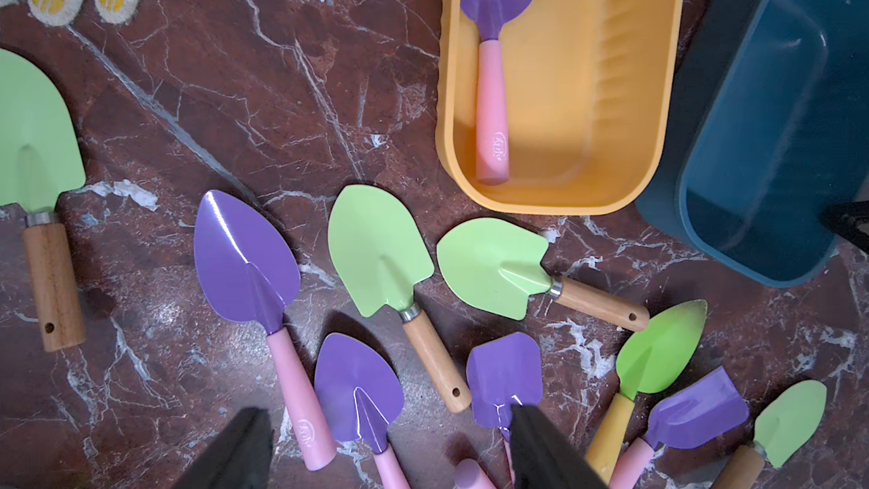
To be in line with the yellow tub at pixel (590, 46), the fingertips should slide 17.1 centimetres right.
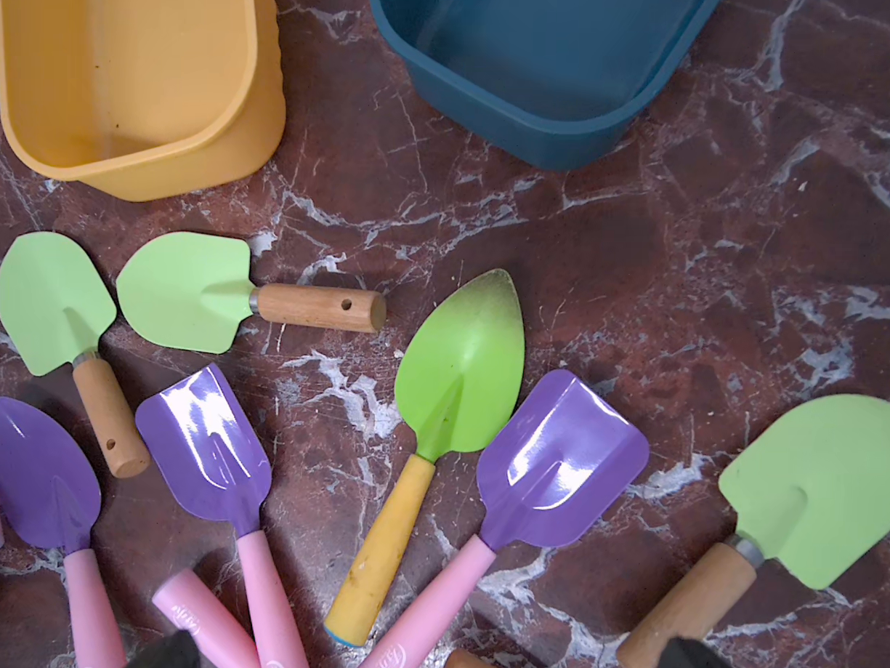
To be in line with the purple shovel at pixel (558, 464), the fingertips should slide 7.3 centimetres right.
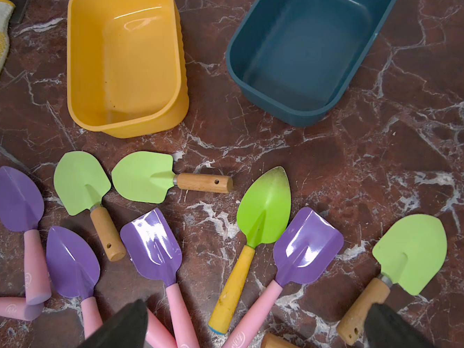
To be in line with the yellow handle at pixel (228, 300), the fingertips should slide 3.4 centimetres left.
